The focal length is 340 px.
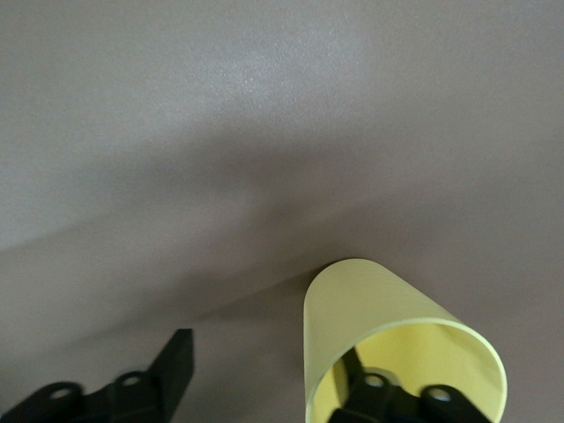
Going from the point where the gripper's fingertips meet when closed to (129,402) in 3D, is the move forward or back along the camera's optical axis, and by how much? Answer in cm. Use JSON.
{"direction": "back", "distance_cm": 6.5}

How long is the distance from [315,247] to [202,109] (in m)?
0.095

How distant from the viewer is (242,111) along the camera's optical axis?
0.172m

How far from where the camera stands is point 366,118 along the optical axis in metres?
0.178

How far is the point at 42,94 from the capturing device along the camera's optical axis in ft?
0.531

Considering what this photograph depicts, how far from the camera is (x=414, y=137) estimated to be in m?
0.183

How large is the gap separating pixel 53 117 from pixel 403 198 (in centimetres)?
18.5

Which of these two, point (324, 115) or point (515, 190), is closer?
point (324, 115)

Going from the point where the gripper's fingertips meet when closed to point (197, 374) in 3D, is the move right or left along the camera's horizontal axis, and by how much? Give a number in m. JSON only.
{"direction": "left", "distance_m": 0.043}

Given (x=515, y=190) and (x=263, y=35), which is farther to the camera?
(x=515, y=190)

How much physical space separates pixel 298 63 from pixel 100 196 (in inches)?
4.78

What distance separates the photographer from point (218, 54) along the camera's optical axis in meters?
0.164

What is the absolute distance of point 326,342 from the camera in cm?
12.6

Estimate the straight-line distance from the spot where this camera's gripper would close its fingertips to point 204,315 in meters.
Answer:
0.050

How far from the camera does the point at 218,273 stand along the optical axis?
19.3cm

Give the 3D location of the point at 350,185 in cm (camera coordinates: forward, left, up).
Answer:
(18.6, -3.6, 1.6)

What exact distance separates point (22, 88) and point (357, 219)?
179mm

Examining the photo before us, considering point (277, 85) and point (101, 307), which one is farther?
point (101, 307)

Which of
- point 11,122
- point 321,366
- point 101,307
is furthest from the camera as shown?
point 101,307

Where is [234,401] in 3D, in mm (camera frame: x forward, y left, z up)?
(215, 32, -118)

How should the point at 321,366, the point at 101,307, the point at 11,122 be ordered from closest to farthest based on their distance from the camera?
the point at 321,366 → the point at 11,122 → the point at 101,307

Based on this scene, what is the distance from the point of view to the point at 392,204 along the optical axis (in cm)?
19.1

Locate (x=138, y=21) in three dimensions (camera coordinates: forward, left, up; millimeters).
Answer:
(158, 68, 90)

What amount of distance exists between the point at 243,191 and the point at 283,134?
36 mm

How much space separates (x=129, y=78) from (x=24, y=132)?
5.8cm

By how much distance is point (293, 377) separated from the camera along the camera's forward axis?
0.704ft

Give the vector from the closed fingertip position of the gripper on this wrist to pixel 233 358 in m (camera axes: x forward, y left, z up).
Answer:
(0.043, 0.021, -0.025)
